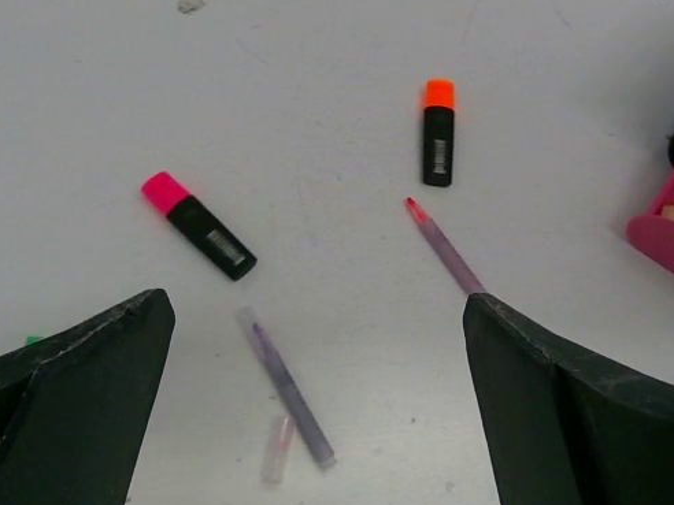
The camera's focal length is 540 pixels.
Operator: How far left or right of the fingertips is the thin purple pen?
1: left 27 mm
2: right 27 mm
Robot: 1
Operator: What's the depth to the pink-capped black highlighter at (197,225)?
1: 1629 mm
2: 396 mm
3: 195 mm
4: 803 mm
Robot: 2
Operator: Would a move to the left bring the gripper in line with the orange-capped black highlighter at (437,133)?
1: No
2: Yes
Robot: 1
Operator: lateral delta fingertips to the pink-capped black highlighter at (197,225)
1: left 97 mm
2: right 97 mm
Robot: 1
